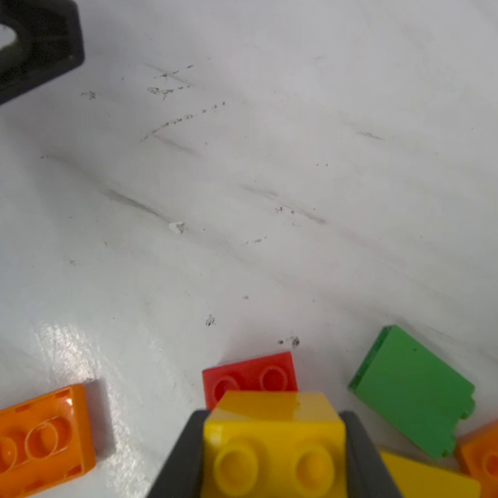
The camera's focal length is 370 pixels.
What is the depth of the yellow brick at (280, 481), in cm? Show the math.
Real size ≈ 2.9 cm
Endpoints: (202, 481), (345, 481)
Size in the image = 345 − 202 = 143 px
Depth = focal length × real size ÷ size in the image = 370 × 2.9 ÷ 143 = 7.5 cm
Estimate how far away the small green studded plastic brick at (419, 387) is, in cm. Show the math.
Real size ≈ 3.1 cm
Endpoints: (391, 424), (441, 360)
Size in the image = √((441 − 391)² + (424 − 360)²) = 81 px
Depth = focal length × real size ÷ size in the image = 370 × 3.1 ÷ 81 = 14.2 cm
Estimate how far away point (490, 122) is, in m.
0.194
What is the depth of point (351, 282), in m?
0.171
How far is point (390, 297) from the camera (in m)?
0.169
